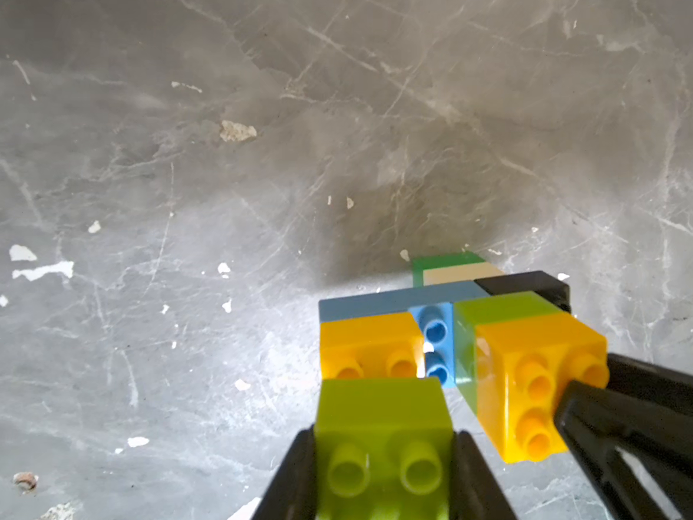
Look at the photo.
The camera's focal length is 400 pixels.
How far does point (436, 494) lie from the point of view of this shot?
0.090 metres.

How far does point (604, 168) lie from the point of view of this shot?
0.196 metres.

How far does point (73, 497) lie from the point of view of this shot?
0.206 metres.

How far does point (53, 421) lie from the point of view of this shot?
0.196 metres.

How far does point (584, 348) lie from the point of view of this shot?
0.105 metres.

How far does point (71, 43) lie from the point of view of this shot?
0.161 metres.

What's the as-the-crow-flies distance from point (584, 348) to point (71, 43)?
0.210 metres.

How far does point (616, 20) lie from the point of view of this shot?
0.179 metres.

